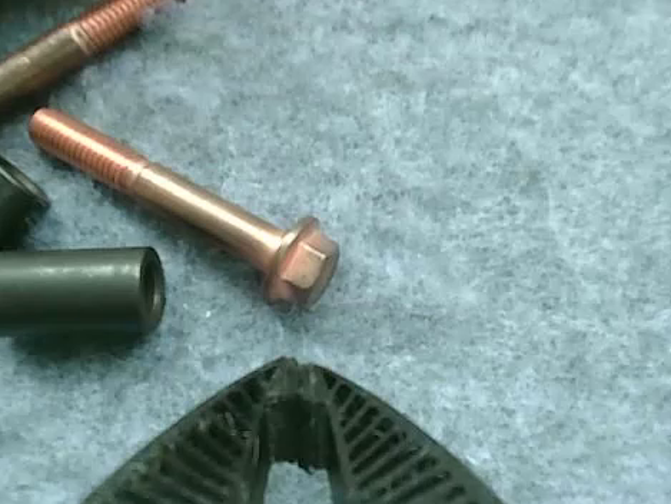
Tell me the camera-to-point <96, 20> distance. 144 mm from the camera.
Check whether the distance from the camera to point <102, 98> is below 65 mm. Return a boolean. False
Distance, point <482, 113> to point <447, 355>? It's about 55 mm.
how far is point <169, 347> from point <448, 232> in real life Straight line: 65 mm.
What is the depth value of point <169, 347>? I'd say 139 mm.
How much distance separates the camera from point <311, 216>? I'd say 136 mm.
